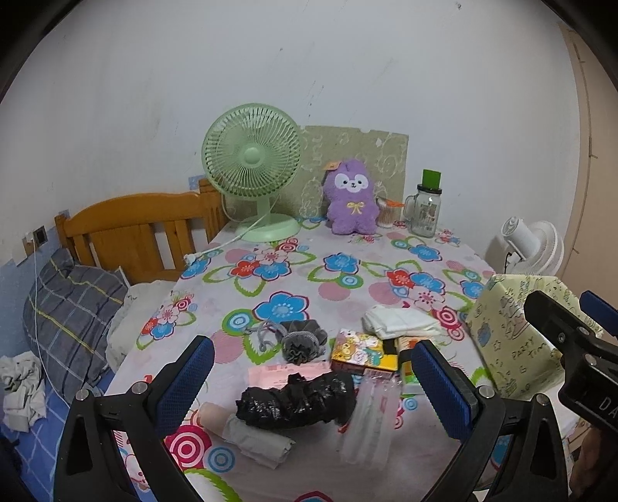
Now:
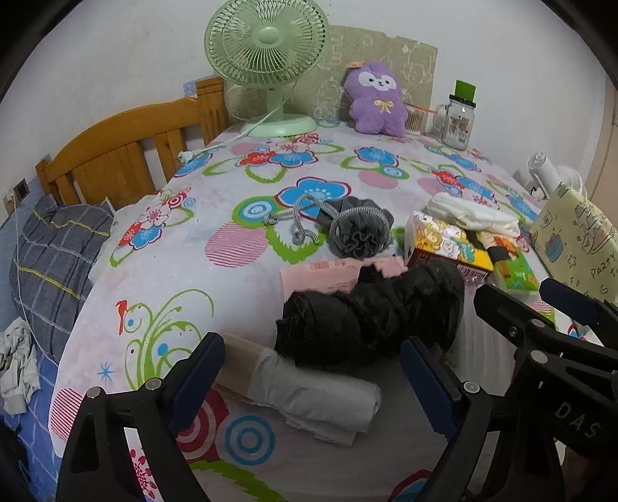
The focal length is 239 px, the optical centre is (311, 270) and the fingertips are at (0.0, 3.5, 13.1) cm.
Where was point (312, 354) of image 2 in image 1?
[252, 420]
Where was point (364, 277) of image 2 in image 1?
[290, 381]
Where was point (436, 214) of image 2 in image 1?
[365, 326]
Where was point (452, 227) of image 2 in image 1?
[371, 338]
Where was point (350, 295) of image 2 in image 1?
[279, 391]
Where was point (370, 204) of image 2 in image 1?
[308, 327]
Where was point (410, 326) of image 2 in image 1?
[312, 410]
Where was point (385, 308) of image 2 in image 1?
[297, 399]
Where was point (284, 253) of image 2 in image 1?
[252, 357]
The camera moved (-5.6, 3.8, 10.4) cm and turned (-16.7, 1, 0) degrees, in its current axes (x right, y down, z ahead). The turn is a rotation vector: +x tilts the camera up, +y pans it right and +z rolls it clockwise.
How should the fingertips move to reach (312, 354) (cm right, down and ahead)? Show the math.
In image 1: (252, 420)
Lens distortion: too large to triangulate
Depth: about 10.3 cm
Right of the camera: about 0.0 cm
Down from the camera: about 3.8 cm
Offset = (right, down, depth) - fingertips = (0.0, 3.8, 10.3) - (0.0, 3.5, 13.1) = (0.0, 0.3, -2.8) cm
Is that point where the fingertips would close? maybe
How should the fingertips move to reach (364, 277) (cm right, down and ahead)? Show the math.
In image 1: (290, 381)
Lens distortion: small
Corrected for the turn = (290, 381) rotated by (16.7, -1, 0) degrees = (288, 305)
Parallax in x = 288 - 364 = -76 px
Pixels from centre = 288 - 311 = -23 px
Depth = (focal length * move right - pixels from centre * move ahead) / parallax = (239 * (-5.6) - (-23) * 10.4) / (-76) = (-1338.4 - (-239.2)) / (-76) = -1099.2 / (-76) = 14.5 cm
Right of the camera = (x - centre x) * depth / focal length = (364 - 311) * 14.5 / 239 = 3.2 cm
Down from the camera = (y - centre y) * depth / focal length = (277 - 270) * 14.5 / 239 = 0.4 cm
Offset = (right, down, depth) - fingertips = (3.2, 0.4, 14.5) - (0.0, 3.5, 13.1) = (3.2, -3.1, 1.4) cm
Is that point where the fingertips would close? no
